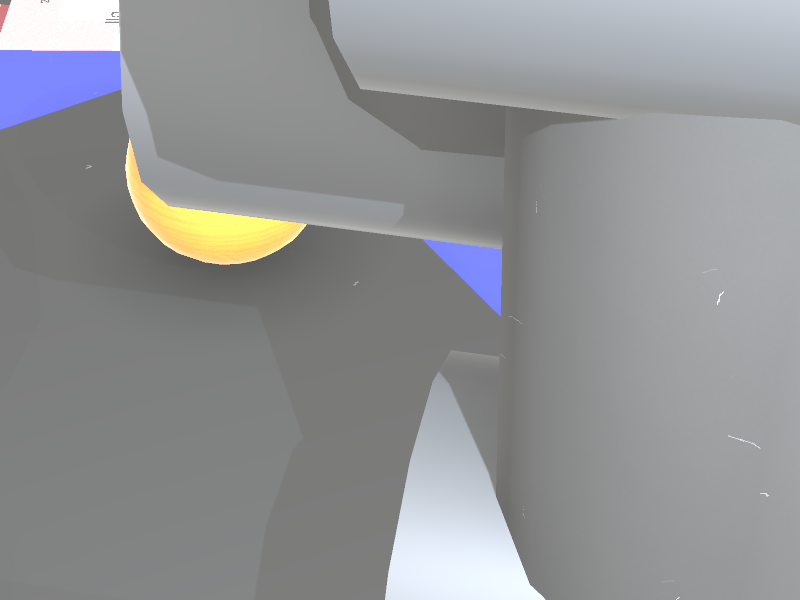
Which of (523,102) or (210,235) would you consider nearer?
(523,102)

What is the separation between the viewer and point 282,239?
0.737 metres

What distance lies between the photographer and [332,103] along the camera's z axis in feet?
1.283

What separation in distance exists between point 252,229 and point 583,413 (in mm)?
411

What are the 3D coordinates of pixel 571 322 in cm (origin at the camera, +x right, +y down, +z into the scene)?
(2.9, 0.4, 31.3)

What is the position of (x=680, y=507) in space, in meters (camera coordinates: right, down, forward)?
(0.050, 0.037, 0.328)

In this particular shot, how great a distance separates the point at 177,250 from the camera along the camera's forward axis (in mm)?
742

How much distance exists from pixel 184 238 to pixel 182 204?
289 millimetres

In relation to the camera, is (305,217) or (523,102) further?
(305,217)

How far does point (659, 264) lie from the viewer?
0.951ft

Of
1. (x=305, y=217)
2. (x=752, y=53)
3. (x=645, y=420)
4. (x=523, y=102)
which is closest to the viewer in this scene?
(x=752, y=53)

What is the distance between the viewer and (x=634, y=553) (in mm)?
341

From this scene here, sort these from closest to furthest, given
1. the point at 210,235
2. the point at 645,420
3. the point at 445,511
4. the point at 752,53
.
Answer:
the point at 752,53
the point at 645,420
the point at 445,511
the point at 210,235

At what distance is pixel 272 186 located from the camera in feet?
1.356

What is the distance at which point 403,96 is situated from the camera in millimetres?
368

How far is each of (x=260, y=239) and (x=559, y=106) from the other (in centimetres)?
46.2

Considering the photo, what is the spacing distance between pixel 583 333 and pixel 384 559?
340 millimetres

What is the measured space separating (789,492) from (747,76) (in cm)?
10.2

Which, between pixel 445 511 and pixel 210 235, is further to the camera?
pixel 210 235

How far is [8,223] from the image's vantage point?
783mm

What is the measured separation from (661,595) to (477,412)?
6.7 cm

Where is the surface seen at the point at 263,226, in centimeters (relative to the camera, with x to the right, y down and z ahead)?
(-5.4, -2.9, 72.4)

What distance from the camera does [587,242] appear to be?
29.8cm
